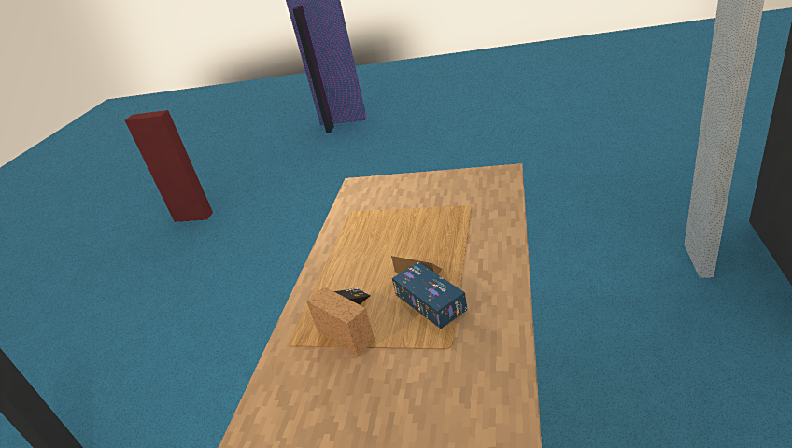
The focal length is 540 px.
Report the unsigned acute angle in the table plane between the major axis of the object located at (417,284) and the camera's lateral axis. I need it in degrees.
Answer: Approx. 53 degrees
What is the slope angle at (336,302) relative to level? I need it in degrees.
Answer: Approx. 0 degrees
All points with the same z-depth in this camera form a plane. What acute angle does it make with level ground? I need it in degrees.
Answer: Approx. 57 degrees
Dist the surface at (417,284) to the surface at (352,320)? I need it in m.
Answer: Approx. 0.185 m
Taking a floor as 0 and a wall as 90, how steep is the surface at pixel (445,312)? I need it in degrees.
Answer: Approx. 89 degrees
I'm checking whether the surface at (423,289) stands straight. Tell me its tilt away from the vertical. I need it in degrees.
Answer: Approx. 90 degrees
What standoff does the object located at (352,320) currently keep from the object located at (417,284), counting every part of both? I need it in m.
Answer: Approx. 0.115 m
